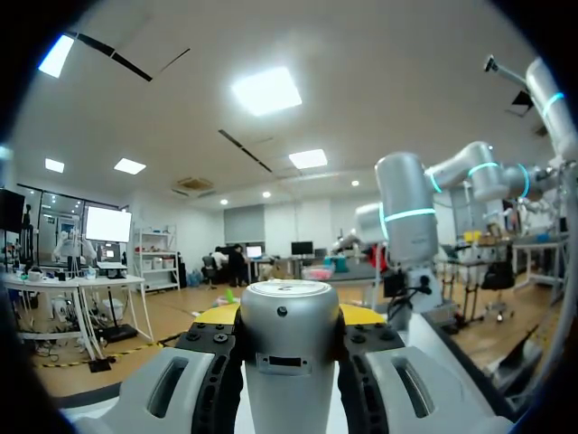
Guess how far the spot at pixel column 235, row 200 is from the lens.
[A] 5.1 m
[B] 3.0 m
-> A
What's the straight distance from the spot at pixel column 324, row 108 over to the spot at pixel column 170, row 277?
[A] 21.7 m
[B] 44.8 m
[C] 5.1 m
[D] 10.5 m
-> C
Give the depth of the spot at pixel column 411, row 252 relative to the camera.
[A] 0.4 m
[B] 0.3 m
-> B
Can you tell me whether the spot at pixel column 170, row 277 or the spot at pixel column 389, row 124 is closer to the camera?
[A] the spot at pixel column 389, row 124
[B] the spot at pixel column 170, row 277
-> A
